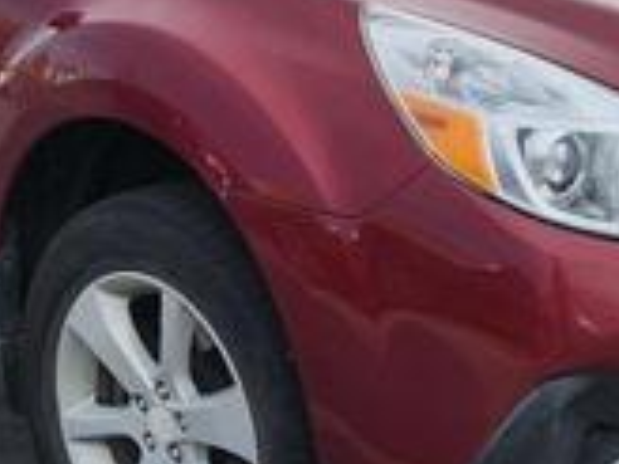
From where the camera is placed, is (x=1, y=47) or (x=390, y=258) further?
(x=1, y=47)

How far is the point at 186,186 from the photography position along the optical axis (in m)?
2.82

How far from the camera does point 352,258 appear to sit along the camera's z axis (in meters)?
2.44

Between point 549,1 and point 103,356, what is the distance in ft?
3.23

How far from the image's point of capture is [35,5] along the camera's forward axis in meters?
3.01

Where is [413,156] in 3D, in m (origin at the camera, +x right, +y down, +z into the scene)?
(0.14, -0.11, 2.40)

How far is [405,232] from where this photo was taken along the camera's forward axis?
2.39 meters

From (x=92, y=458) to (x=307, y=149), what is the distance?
34.1 inches

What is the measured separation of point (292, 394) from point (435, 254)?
0.38 meters

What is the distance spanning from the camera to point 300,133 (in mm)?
2510

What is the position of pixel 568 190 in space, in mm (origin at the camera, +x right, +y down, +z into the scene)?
(349, -56, 2329)

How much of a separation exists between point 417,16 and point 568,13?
0.72ft

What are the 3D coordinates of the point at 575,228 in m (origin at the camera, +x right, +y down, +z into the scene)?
(0.36, -0.01, 2.30)

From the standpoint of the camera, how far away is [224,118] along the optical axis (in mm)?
2606

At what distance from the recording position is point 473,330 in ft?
7.69

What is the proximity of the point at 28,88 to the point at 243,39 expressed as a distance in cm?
51

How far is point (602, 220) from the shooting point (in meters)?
2.31

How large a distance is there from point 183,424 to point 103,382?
275 millimetres

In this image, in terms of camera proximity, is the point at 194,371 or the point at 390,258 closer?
the point at 390,258

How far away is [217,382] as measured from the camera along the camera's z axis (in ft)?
9.36
